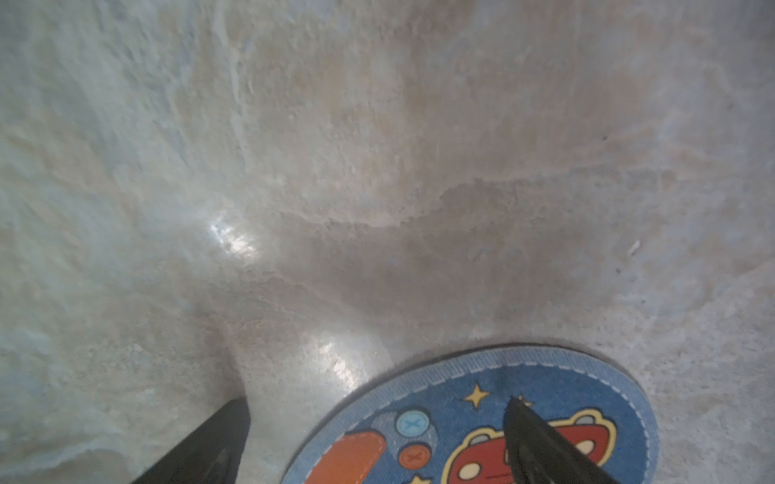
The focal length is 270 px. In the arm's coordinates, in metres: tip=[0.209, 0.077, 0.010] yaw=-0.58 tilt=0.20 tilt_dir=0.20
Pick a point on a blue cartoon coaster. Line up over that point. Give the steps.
Blue cartoon coaster: at (418, 432)
Where the gripper would land: (379, 392)
Offset right in the image ≈ 0.015 m
Offset up in the image ≈ -0.020 m
Image right, in the arm's axes = (cos(yaw), sin(yaw)) = (cos(-0.58), sin(-0.58)) = (0.836, -0.548)
Image up, in the arm's axes = (-sin(yaw), cos(yaw)) = (0.548, 0.836)
Move = offset right × image right + offset up × image up = 0.015 × (0.836, -0.548) + (-0.020) × (0.548, 0.836) = (0.002, -0.025) m
New position = tip + move = (0.209, 0.077) + (0.002, -0.025) = (0.211, 0.052) m
Length of the move = √(0.002² + (-0.025)²) = 0.025 m
Lined up before the move (within 0.02 m)? 0.025 ≥ 0.02, so no
